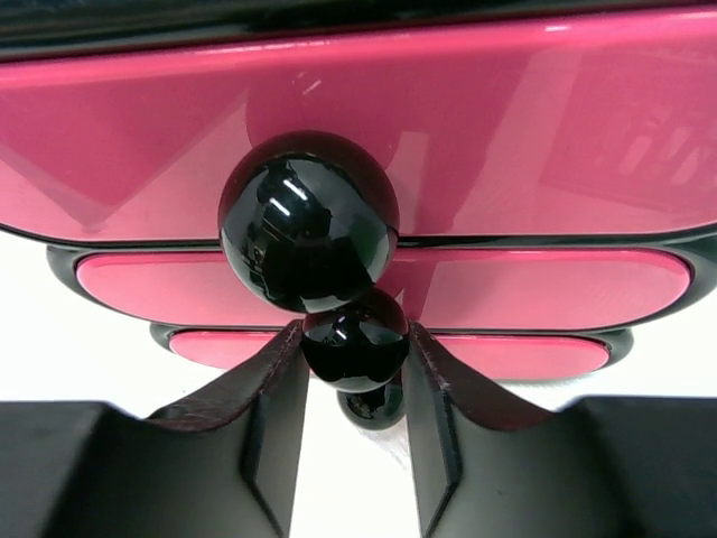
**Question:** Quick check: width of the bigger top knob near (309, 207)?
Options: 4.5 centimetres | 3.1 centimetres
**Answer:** 3.1 centimetres

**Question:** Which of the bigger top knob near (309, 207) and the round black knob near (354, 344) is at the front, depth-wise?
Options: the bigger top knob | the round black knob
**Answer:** the bigger top knob

